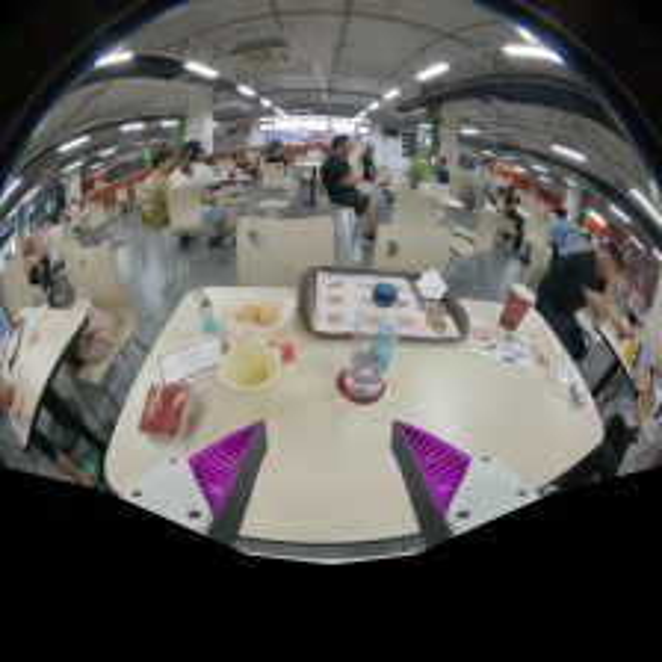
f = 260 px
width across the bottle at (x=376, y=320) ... 54 millimetres
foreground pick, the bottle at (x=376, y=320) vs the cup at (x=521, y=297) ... the bottle
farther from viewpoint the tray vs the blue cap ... the tray
